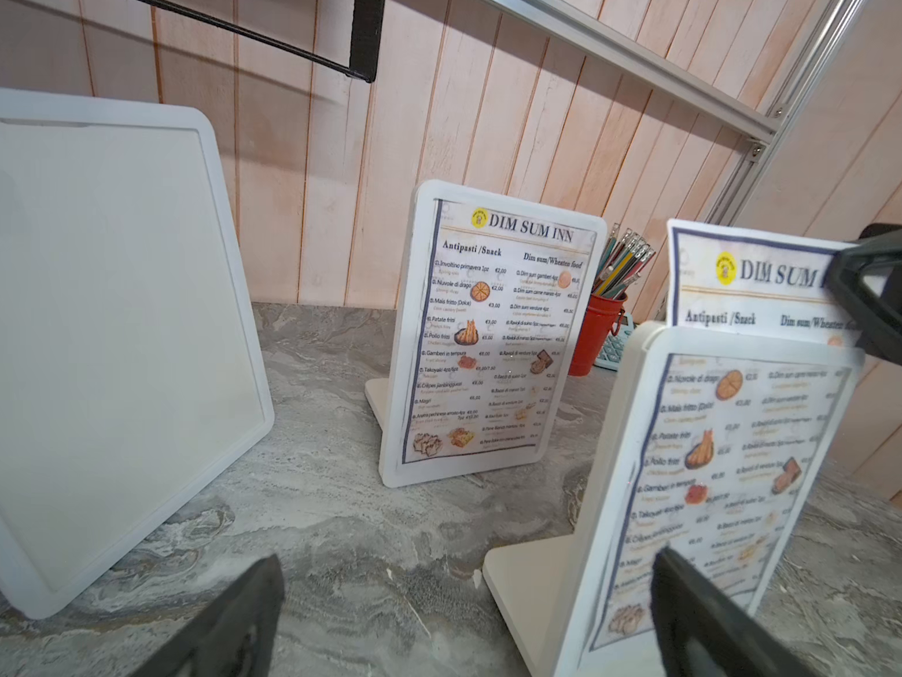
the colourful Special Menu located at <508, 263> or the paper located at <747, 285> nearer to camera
The paper

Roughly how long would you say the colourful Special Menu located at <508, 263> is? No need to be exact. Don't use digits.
Eighteen centimetres

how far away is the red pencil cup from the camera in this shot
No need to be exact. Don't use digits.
Forty-nine centimetres

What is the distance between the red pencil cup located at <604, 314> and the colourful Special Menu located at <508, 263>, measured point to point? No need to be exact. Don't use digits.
Twenty-seven centimetres

